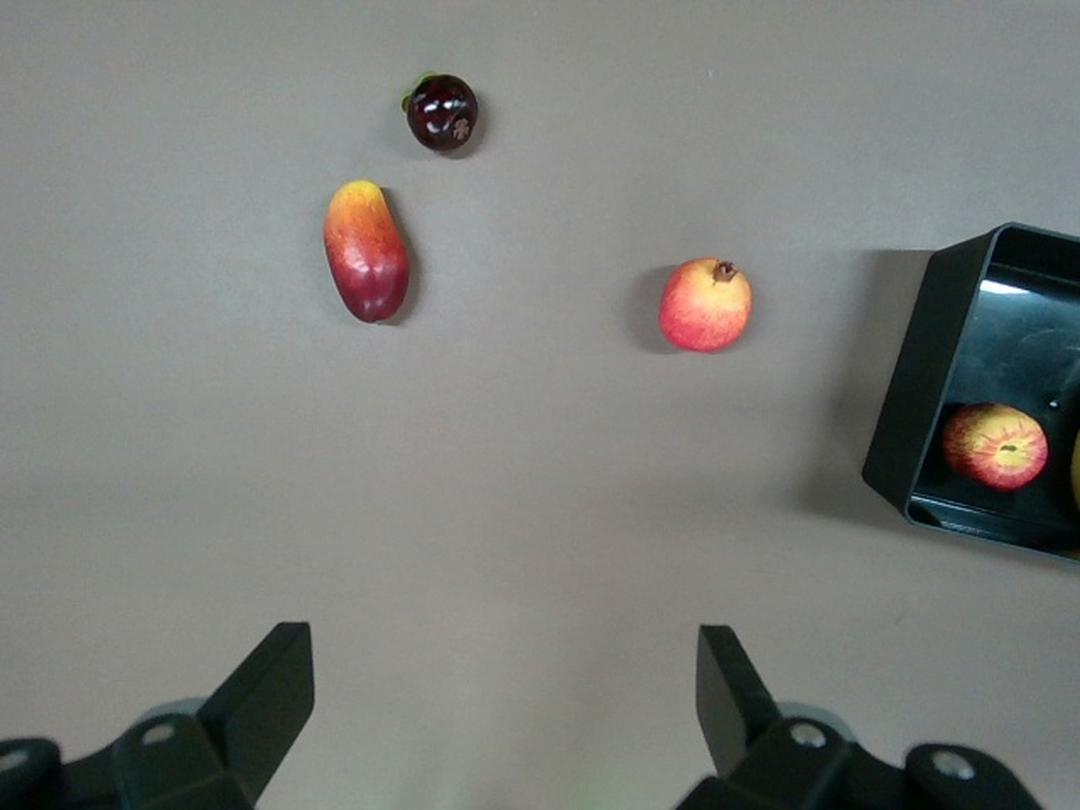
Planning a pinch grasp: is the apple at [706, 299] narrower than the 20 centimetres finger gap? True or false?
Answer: True.
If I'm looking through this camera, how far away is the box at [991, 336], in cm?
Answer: Roughly 59.4 centimetres.
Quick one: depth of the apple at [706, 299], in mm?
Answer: Roughly 527 millimetres.
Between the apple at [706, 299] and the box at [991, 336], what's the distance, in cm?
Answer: Roughly 28.8 centimetres.
